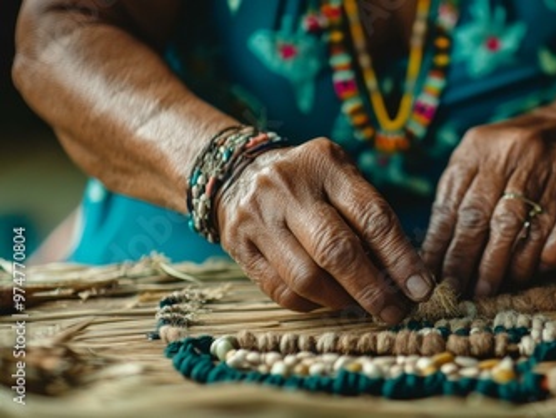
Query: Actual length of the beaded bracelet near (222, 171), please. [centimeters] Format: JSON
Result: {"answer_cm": 7.6}
